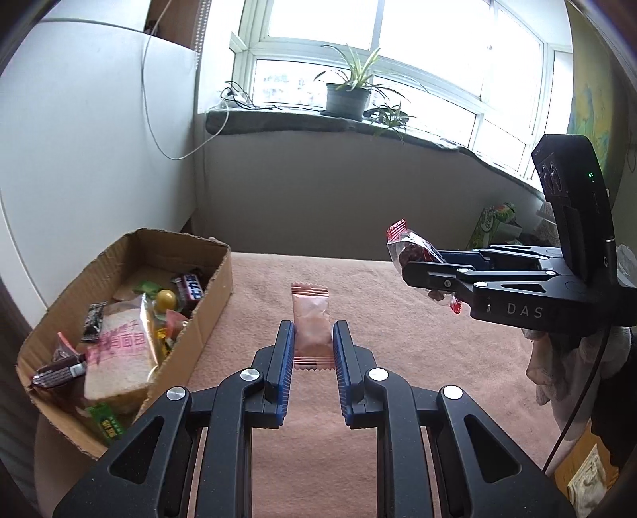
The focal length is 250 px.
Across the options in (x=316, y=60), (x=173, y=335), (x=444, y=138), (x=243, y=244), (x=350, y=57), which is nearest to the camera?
(x=173, y=335)

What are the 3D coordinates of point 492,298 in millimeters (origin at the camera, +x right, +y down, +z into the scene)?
(87, 16, 95)

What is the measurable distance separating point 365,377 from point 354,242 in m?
0.808

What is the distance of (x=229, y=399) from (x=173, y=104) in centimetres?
63.8

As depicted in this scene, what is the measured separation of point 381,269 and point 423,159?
21.47 inches

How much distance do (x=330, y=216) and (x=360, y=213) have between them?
0.345 feet

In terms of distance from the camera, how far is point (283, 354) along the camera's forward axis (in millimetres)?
91

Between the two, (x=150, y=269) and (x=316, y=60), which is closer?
(x=150, y=269)

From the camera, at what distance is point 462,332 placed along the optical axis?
0.948 feet

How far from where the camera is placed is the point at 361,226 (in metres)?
0.832

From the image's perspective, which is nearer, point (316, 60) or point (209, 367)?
point (209, 367)

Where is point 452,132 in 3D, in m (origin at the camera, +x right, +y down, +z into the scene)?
(0.978, -0.932, 1.337)

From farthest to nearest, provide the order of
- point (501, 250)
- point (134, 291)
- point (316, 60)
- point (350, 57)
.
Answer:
point (316, 60)
point (350, 57)
point (134, 291)
point (501, 250)

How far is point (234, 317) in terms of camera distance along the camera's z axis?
268 mm

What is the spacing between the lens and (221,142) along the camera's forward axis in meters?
0.622

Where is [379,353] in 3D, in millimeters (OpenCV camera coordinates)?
(73, 98, 254)

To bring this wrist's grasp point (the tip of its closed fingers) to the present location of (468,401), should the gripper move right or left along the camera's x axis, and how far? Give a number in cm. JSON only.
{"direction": "right", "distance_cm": 5.0}

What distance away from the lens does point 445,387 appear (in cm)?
6.7

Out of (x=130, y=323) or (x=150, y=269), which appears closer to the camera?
(x=130, y=323)

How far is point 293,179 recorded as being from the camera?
2.339ft

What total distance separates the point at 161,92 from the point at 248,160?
349 mm

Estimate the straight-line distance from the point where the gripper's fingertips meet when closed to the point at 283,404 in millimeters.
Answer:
61

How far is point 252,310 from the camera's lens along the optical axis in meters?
0.278

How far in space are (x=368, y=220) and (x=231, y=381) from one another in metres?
0.799

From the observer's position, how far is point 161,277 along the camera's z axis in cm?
28.9

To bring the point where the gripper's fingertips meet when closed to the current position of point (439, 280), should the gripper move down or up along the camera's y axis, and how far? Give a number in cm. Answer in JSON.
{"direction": "up", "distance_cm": 2.5}

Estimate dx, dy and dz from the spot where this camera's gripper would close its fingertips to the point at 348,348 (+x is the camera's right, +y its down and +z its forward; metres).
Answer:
(0.015, -0.001, -0.035)
